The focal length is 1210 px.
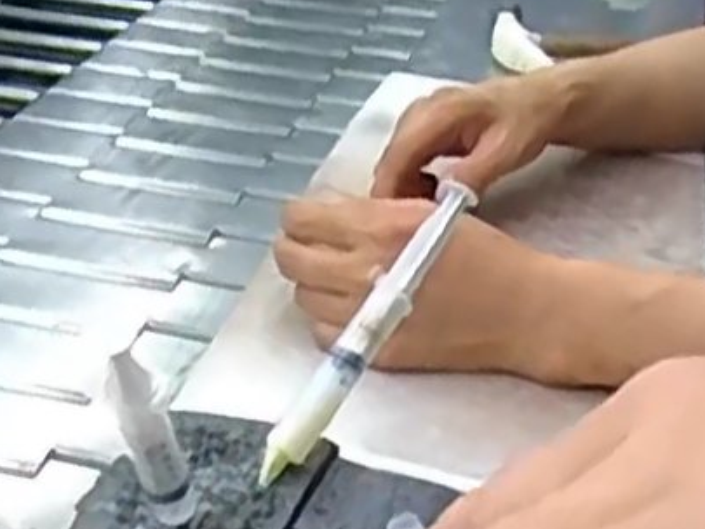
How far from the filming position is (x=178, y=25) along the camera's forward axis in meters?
1.236

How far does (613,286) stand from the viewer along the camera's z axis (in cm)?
58.2

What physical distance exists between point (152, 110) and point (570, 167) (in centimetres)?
38.8

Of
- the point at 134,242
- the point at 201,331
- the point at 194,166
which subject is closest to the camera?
the point at 201,331

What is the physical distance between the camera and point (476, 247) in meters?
0.582

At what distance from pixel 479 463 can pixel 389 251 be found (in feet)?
0.358

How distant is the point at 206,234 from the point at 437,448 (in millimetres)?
352

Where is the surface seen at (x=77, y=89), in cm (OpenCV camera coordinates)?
(-24.1, -15.3, 107.3)

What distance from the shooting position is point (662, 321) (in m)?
0.573

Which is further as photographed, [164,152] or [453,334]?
[164,152]

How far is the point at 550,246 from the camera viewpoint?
75.4cm

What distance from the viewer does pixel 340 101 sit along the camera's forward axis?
1.052m

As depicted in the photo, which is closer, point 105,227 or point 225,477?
point 225,477

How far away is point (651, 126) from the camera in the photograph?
91.2cm

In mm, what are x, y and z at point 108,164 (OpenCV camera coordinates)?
(-188, -77, 945)

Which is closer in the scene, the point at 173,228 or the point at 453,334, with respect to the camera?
the point at 453,334

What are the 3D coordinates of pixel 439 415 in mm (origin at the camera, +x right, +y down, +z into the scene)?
(42, 73, 585)

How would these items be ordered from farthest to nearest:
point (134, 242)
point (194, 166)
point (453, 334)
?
point (194, 166)
point (134, 242)
point (453, 334)

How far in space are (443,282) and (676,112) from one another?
1.306ft

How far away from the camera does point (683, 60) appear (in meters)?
0.879

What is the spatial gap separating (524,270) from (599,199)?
235 millimetres

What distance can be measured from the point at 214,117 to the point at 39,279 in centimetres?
28.3

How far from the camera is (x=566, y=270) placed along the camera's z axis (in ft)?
1.917
